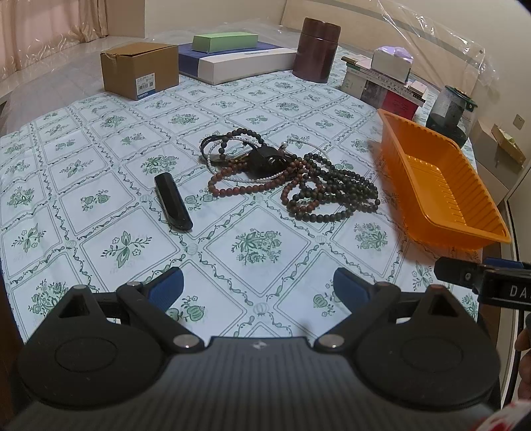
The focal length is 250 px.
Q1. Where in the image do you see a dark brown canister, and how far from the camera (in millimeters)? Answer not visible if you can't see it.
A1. (316, 49), 562 mm

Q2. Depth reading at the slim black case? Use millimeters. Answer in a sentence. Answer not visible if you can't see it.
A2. It's roughly 240 mm from the lens.

